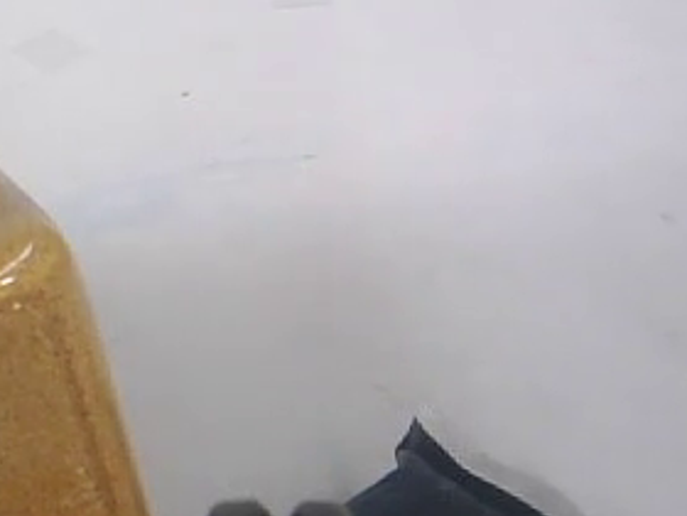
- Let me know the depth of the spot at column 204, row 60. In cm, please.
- 56.3 centimeters
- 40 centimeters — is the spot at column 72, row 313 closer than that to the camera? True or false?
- true
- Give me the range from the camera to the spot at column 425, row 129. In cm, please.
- 48.9 centimeters
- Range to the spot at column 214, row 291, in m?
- 0.415 meters
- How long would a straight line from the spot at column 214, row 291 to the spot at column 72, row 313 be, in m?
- 0.187 meters
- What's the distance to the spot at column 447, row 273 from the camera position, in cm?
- 40.9 centimeters
